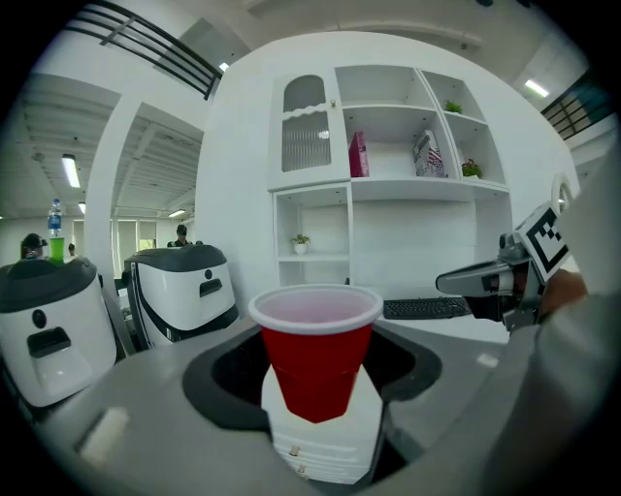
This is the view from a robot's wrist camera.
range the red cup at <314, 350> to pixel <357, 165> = 61.5 cm.
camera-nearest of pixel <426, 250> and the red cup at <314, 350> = The red cup at <314, 350>.
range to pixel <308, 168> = 45.9 cm.
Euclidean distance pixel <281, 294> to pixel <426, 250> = 76.8 cm.
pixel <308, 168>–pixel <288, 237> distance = 28.5 cm.
